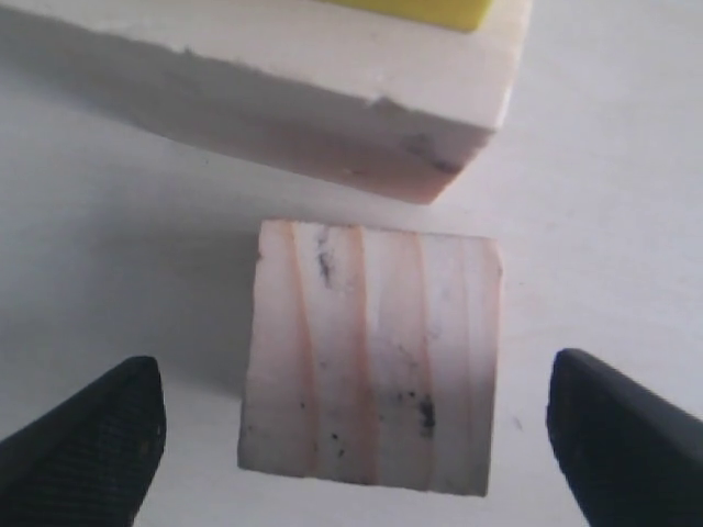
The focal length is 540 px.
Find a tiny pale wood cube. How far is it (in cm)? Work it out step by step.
Pixel: (371, 373)
Edge pixels: (361, 484), (384, 232)
Apparent span = √((384 − 361)² + (484 − 232)²) = 253 px
Real span ≈ 4.9 cm
Depth = focal length × real span ÷ apparent span = 540 × 4.9 ÷ 253 = 10.5 cm
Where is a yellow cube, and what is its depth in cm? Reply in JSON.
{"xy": [462, 15], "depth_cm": 7.5}
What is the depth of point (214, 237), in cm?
15.9
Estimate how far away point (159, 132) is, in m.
0.15
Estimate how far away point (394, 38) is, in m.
0.08
